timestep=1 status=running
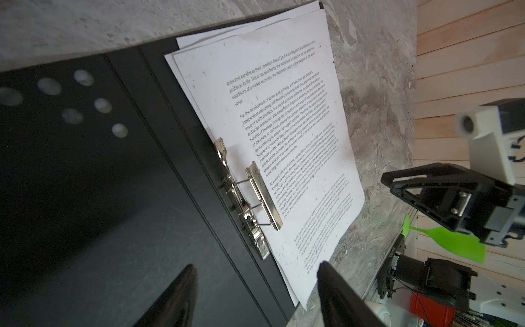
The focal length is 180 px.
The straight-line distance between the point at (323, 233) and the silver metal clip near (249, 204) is 154mm.
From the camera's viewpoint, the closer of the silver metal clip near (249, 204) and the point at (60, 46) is the point at (60, 46).
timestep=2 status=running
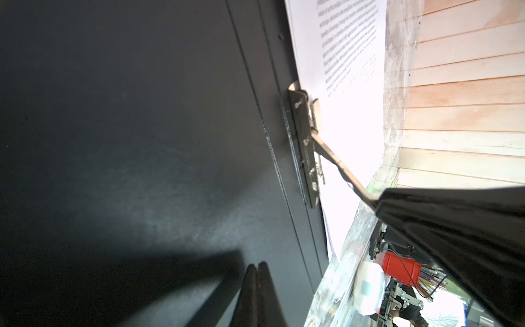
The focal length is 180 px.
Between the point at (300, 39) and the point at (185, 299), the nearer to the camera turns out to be the point at (185, 299).
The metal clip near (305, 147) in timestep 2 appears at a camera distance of 114mm.
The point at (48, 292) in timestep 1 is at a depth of 98mm.
